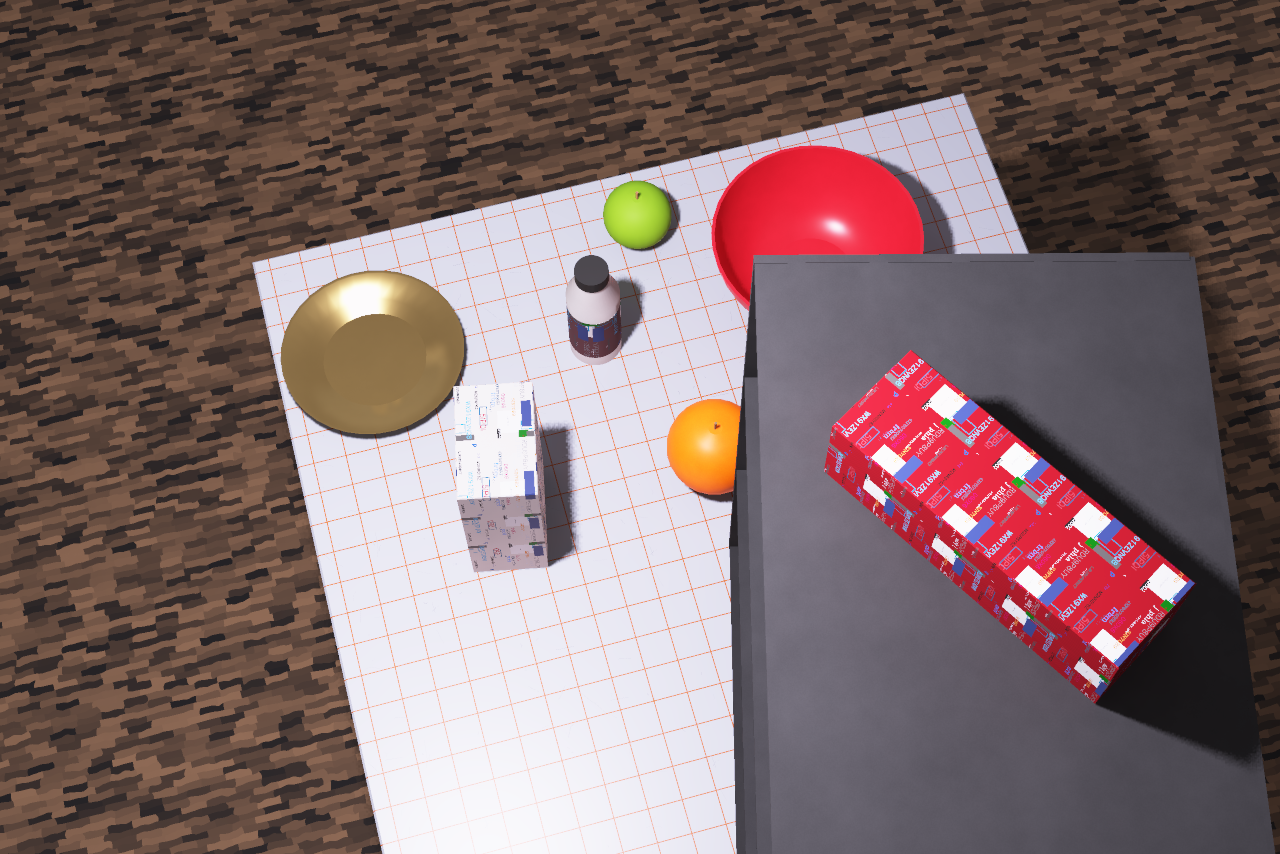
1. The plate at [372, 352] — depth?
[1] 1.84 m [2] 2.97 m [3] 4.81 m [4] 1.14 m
1
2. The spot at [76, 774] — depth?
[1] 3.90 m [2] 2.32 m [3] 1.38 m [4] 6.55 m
2
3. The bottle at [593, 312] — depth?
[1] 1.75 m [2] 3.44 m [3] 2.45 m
1
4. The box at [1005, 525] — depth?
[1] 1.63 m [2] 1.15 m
2
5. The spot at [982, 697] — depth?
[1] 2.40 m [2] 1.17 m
2
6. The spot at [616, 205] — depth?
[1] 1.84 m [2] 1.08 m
1
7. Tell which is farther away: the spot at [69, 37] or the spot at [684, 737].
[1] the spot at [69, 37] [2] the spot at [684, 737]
1
